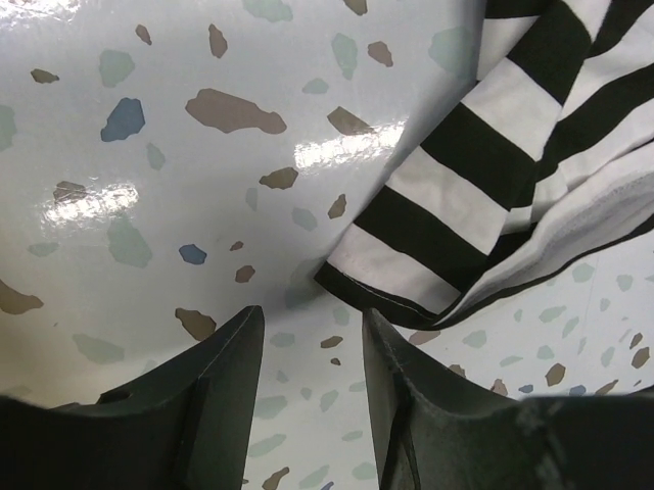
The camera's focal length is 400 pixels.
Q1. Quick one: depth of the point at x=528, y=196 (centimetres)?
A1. From where the picture was taken, the point at x=528, y=196 is about 16.3 centimetres away.

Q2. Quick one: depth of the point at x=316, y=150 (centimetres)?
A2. From where the picture was taken, the point at x=316, y=150 is about 14.0 centimetres away.

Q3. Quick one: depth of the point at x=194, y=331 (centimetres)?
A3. From where the picture was taken, the point at x=194, y=331 is about 15.8 centimetres away.

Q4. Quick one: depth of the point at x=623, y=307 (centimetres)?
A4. From where the picture was taken, the point at x=623, y=307 is about 23.2 centimetres away.

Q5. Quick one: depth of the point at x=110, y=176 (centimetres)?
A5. From where the picture was taken, the point at x=110, y=176 is about 12.5 centimetres away.

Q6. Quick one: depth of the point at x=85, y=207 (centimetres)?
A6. From where the picture was taken, the point at x=85, y=207 is about 12.7 centimetres away.

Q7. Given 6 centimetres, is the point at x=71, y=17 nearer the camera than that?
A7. no

